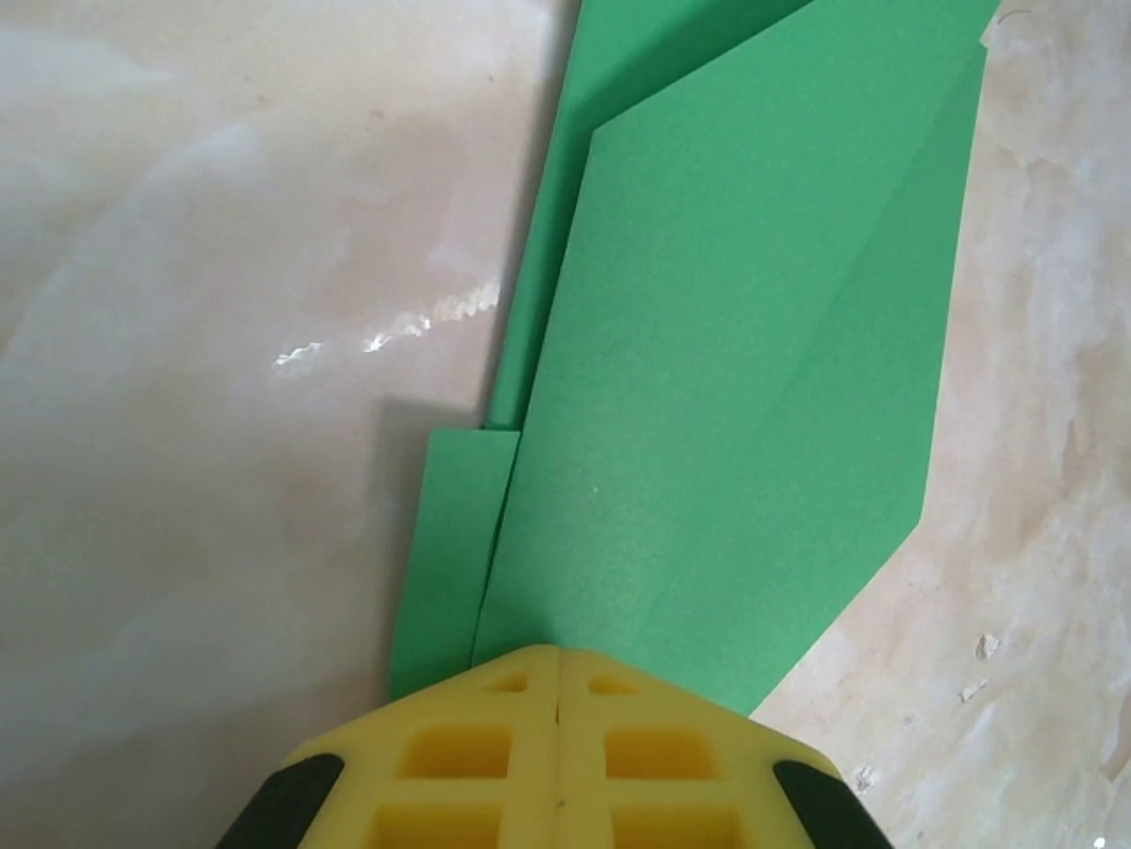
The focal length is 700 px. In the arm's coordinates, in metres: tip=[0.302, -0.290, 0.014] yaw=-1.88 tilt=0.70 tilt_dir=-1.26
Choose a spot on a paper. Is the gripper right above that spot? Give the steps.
Paper: pixel (743, 338)
Going straight down, the gripper lands at: (551, 678)
Error right in the picture ≈ 0.028 m
Error up in the picture ≈ 0.047 m
Picture right, in the arm's axes = (cos(yaw), sin(yaw)) = (cos(-1.88), sin(-1.88)) = (-0.304, -0.953)
Picture up, in the arm's axes = (-sin(yaw), cos(yaw)) = (0.953, -0.304)
Move = error right * picture right + error up * picture up = 0.028 * (-0.304, -0.953) + 0.047 * (0.953, -0.304) = (0.036, -0.041) m
Goal = tip + move = (0.302, -0.290) + (0.036, -0.041) = (0.338, -0.331) m
Length of the move = sqrt(0.036^2 + (-0.041)^2) = 0.055 m
Lined up (within 0.02 m)? 0.055 >= 0.02, so no
